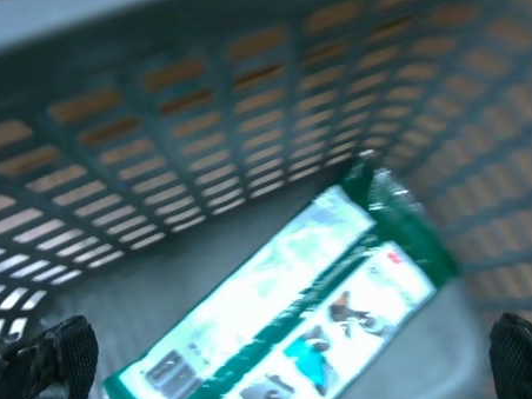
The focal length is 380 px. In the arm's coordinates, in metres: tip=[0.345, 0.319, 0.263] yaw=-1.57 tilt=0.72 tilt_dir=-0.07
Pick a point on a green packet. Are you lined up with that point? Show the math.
Green packet: at (273, 344)
Where the gripper would land if it went straight down: (275, 314)
Error right in the picture ≈ -0.001 m
Error up in the picture ≈ -0.024 m
Picture right, in the arm's axes = (cos(yaw), sin(yaw)) = (cos(-1.57), sin(-1.57)) = (0.001, -1.000)
Picture up, in the arm's axes = (-sin(yaw), cos(yaw)) = (1.000, 0.001)
Move = error right * picture right + error up * picture up = -0.001 * (0.001, -1.000) + (-0.024) * (1.000, 0.001) = (-0.024, 0.001) m
Goal = tip + move = (0.345, 0.319) + (-0.024, 0.001) = (0.321, 0.320) m
Length of the move = sqrt((-0.024)^2 + 0.001^2) = 0.024 m
Lined up (within 0.02 m)? 0.024 >= 0.02, so no
